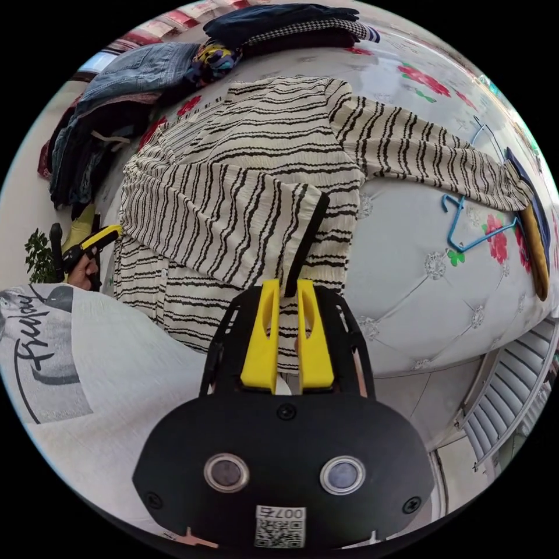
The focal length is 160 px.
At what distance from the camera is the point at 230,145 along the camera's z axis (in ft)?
0.513

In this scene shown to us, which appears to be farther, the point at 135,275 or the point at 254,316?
the point at 135,275

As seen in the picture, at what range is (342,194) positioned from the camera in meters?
0.145

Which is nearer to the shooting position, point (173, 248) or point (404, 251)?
point (404, 251)

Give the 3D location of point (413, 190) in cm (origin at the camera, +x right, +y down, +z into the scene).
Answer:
(15.1, -10.6, 13.0)

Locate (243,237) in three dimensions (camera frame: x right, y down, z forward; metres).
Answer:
(-0.042, -0.052, 0.178)

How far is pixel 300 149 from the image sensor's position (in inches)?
5.86

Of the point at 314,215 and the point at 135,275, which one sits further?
the point at 135,275

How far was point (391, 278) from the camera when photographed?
0.148m

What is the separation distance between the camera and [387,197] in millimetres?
140

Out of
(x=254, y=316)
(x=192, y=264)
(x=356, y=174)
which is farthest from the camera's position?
(x=192, y=264)

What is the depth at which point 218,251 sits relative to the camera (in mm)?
187

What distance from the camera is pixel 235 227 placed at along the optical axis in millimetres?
179

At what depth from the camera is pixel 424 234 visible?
13.3cm

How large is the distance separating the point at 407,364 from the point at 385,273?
119mm

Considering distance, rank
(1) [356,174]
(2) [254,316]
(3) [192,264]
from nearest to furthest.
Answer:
(2) [254,316], (1) [356,174], (3) [192,264]

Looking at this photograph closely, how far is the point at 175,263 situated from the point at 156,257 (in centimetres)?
5.8

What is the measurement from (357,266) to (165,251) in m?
0.266

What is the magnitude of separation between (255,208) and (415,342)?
240mm

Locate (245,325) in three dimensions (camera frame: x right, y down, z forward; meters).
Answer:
(-0.018, 0.021, 0.082)

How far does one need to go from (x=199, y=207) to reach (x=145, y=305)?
8.33 inches

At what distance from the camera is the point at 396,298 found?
0.484ft

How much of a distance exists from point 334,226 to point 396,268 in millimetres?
79
